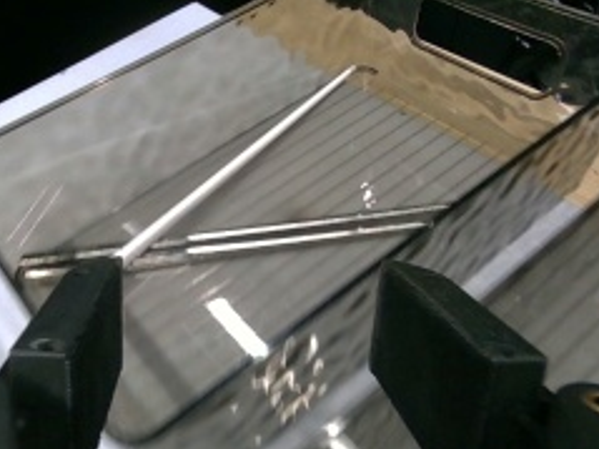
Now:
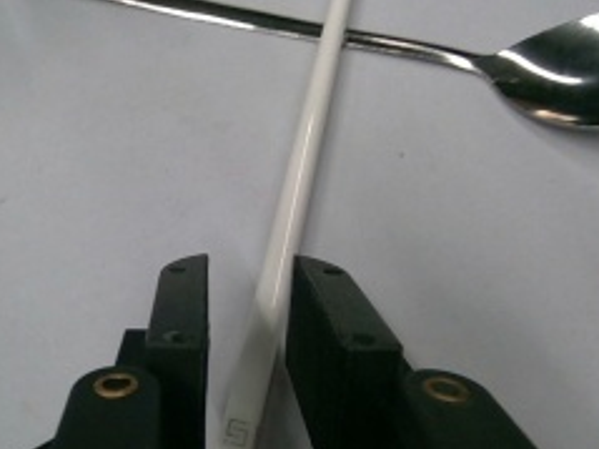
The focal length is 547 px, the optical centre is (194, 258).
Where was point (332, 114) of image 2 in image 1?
out of view
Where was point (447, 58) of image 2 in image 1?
out of view
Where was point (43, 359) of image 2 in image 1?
out of view
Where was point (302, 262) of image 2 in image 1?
on the gripper
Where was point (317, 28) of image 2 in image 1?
out of view
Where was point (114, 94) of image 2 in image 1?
out of view
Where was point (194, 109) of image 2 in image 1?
out of view
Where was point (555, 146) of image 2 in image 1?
out of view
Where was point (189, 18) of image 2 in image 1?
out of view
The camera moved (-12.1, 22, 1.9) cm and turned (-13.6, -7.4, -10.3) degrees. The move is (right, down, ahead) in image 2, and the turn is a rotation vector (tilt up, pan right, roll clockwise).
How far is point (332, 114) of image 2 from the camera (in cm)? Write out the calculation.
Match in image 1: out of view, so can't triangulate
Estimated depth ≈ 14.6 cm
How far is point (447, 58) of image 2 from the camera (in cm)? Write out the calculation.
Match in image 1: out of view, so can't triangulate
Estimated depth ≈ 14.6 cm
